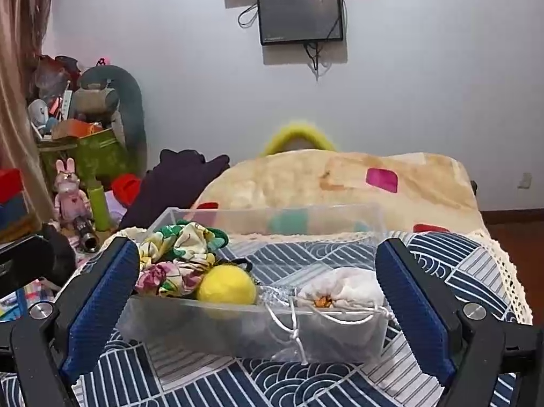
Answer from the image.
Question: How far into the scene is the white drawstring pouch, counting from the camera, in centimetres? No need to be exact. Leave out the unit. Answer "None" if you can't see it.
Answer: 22

